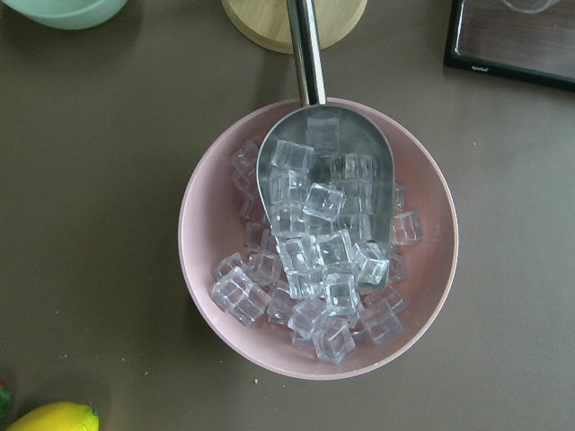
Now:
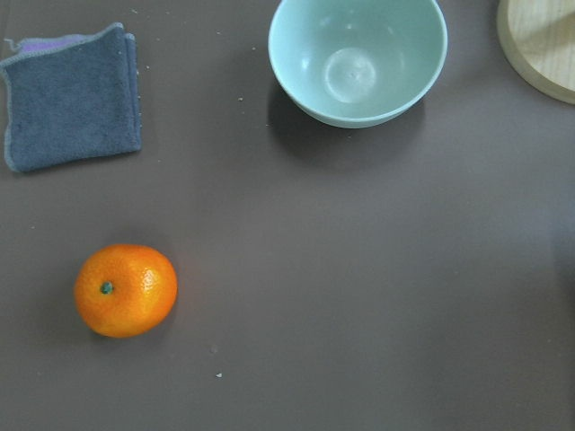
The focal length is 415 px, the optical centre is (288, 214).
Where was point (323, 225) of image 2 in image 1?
[28, 111]
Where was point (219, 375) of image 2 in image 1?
out of view
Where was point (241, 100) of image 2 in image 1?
out of view
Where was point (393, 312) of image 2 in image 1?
[70, 191]
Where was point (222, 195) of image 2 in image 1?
out of view
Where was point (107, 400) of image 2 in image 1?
out of view
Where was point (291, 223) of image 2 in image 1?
[1, 104]
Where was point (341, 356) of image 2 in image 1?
[17, 220]
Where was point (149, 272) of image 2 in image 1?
out of view
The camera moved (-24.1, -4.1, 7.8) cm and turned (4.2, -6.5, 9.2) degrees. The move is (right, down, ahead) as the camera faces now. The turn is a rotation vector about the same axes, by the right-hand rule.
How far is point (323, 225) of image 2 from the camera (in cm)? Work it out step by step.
In image 1: (28, 111)
Lens distortion: small
Without the rotation = (28, 111) rotated by (-4.2, 6.5, -9.2) degrees = (82, 184)
Shift in x = 82 - 323 = -241 px
Pixels from centre = 82 - 288 = -206 px
Depth = (focal length * move right - pixels from centre * move ahead) / shift = (415 * (-24.1) - (-206) * 7.8) / (-241) = (-10001.5 - (-1606.8)) / (-241) = -8394.7 / (-241) = 34.8 cm
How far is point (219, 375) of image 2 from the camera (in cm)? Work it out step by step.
In image 1: out of view, so can't triangulate
Depth ≈ 33.4 cm
